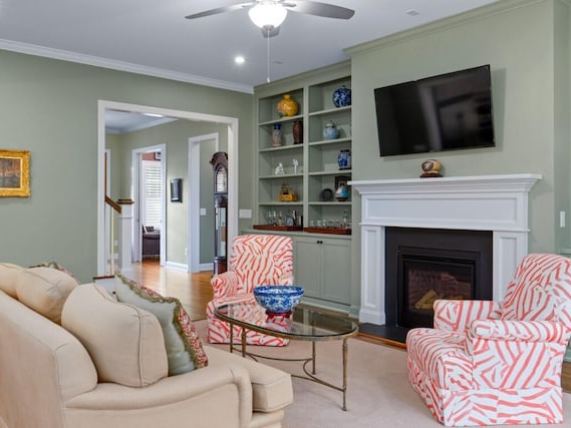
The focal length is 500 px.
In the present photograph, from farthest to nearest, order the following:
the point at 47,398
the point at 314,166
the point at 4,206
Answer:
1. the point at 314,166
2. the point at 4,206
3. the point at 47,398

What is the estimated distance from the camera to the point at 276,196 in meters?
6.82

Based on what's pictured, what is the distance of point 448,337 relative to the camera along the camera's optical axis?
9.96 ft

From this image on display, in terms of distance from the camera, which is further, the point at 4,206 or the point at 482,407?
the point at 4,206

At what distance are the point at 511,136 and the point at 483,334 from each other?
199 centimetres

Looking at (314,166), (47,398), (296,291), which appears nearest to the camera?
(47,398)

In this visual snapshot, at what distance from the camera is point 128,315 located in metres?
1.72

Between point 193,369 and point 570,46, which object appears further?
point 570,46

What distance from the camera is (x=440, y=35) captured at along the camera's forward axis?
440cm

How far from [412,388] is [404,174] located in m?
2.10

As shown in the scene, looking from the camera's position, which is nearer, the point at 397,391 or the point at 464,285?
the point at 397,391

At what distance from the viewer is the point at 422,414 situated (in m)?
2.85

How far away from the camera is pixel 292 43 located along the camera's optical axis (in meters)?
4.86

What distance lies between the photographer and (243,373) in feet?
6.35

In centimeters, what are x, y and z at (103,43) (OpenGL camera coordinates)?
(-174, 164, -480)

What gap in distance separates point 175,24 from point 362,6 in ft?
5.23

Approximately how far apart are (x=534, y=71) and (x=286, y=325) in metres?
2.69

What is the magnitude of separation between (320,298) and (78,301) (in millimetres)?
3956

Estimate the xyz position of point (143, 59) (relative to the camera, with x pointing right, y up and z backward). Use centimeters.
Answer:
(-152, 165, -533)

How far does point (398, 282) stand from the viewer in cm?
483

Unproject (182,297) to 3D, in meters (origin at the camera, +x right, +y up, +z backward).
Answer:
(-1.30, -1.05, -6.31)

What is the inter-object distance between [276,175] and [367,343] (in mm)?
2769

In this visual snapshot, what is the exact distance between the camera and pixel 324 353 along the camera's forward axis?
13.0 feet
